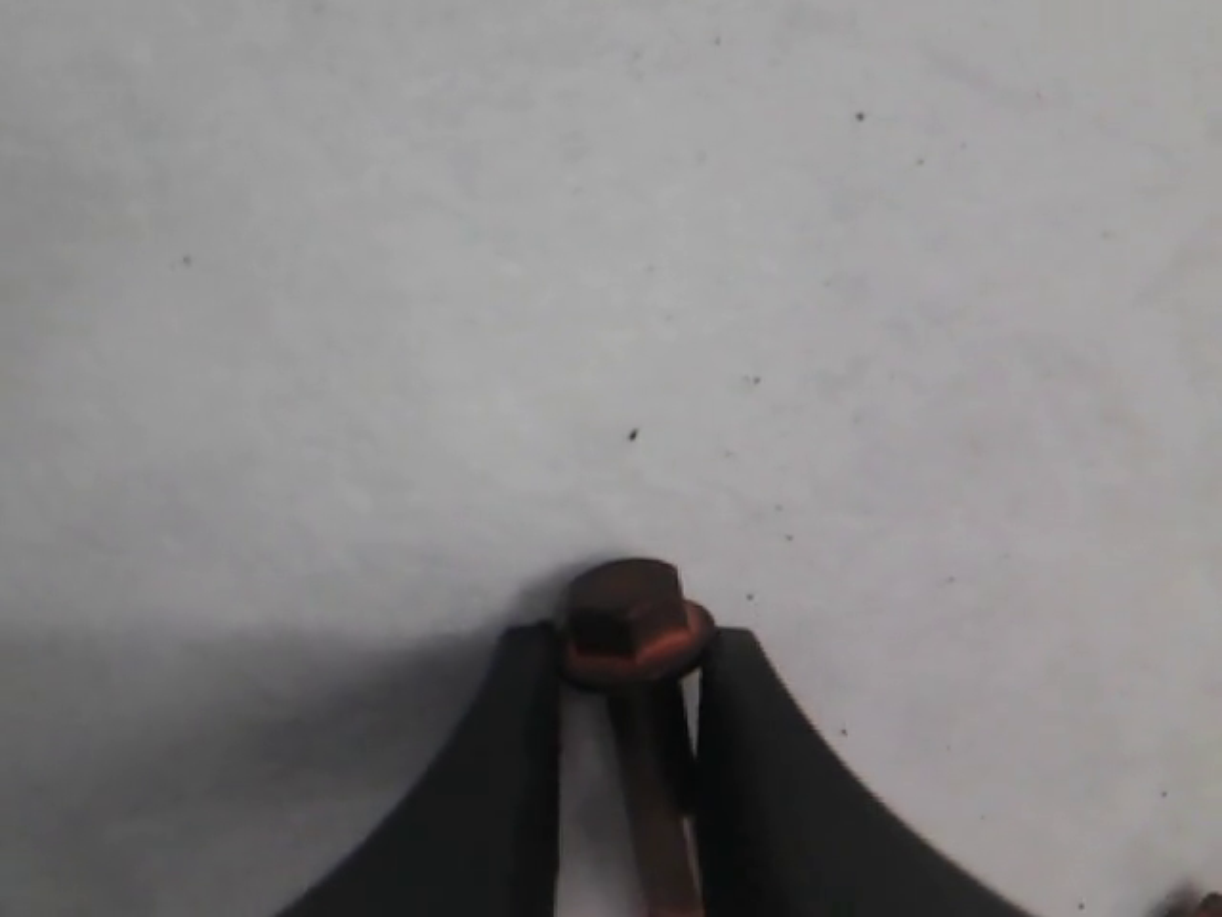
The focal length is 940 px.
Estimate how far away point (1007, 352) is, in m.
0.135
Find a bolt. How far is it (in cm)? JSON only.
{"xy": [634, 635], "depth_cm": 11.0}
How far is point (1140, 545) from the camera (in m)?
0.149
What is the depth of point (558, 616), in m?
0.120
